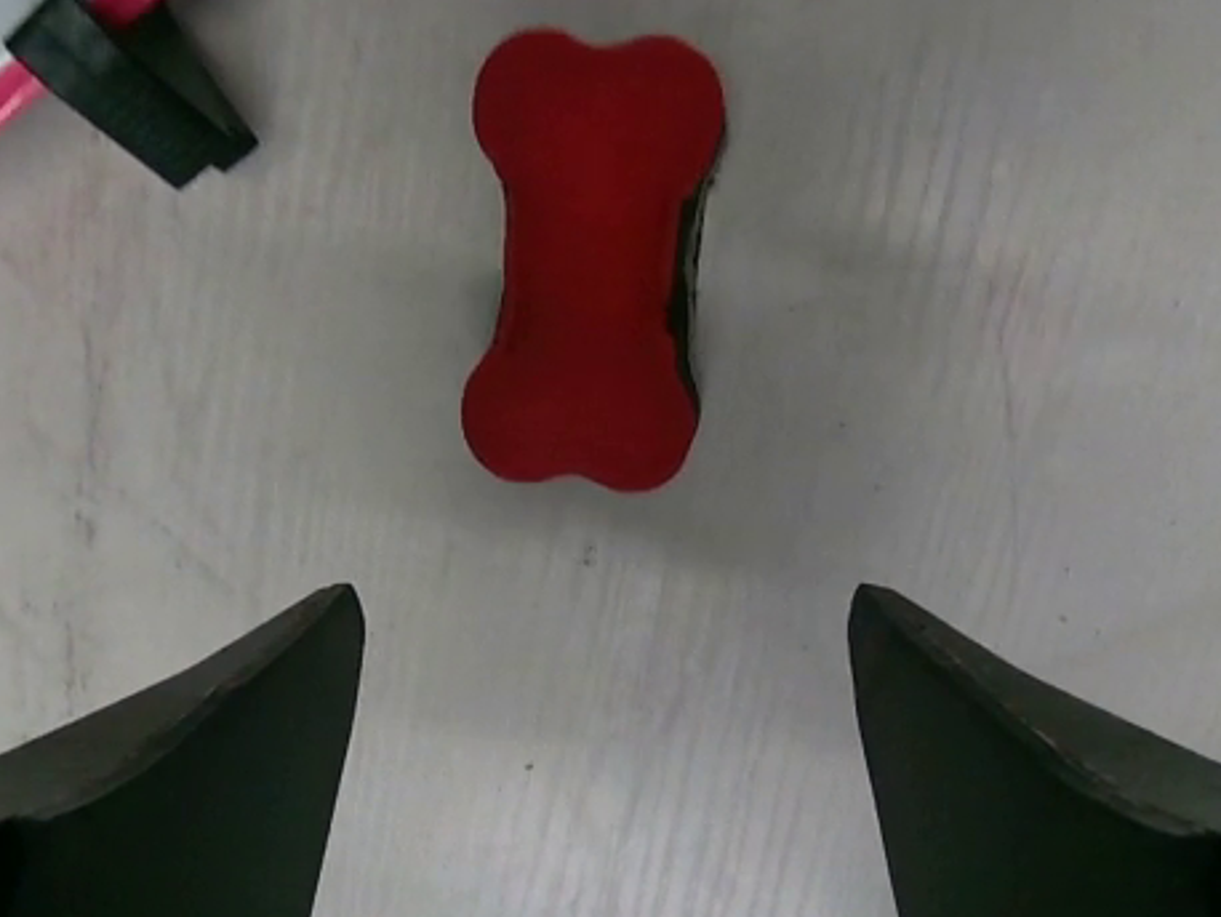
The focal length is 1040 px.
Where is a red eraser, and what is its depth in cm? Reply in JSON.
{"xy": [598, 137], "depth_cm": 15.9}
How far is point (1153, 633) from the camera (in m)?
0.20
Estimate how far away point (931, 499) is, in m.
0.19
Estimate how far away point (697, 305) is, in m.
0.18
